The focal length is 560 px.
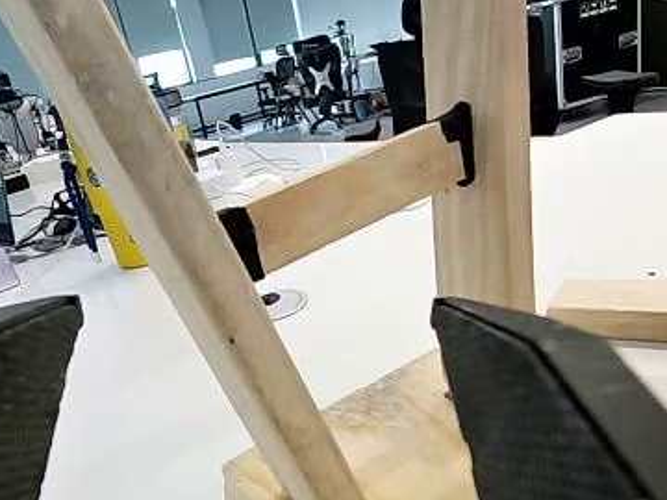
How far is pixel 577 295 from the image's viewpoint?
347mm

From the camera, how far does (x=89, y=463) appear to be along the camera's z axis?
0.940 ft

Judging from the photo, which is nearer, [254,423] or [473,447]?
[473,447]

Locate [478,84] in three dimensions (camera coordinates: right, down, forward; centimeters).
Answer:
(5.3, -6.1, 22.3)

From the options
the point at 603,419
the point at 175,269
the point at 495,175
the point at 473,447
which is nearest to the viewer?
the point at 603,419

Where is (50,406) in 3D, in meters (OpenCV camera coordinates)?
(-0.043, 0.024, 0.080)

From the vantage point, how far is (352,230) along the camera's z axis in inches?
7.83

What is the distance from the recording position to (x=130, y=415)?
0.327 meters

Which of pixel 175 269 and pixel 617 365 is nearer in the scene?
pixel 617 365

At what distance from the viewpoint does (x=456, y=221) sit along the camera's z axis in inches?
9.33

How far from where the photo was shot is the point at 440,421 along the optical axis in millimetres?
242

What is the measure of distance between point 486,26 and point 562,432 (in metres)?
0.185

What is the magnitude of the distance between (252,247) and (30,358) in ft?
0.344

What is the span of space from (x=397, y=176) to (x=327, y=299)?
0.243m

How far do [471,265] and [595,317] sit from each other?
0.130m

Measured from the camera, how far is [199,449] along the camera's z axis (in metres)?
0.285

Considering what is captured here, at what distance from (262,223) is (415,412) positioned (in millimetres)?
121

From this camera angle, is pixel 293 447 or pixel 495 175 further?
pixel 495 175

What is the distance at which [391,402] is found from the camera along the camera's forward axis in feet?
0.843

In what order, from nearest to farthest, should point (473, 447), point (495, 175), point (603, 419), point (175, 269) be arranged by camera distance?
point (603, 419), point (473, 447), point (175, 269), point (495, 175)

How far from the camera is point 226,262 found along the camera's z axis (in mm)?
157

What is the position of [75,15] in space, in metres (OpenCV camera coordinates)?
(-0.062, -0.056, 0.129)

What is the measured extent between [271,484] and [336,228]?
10.6cm
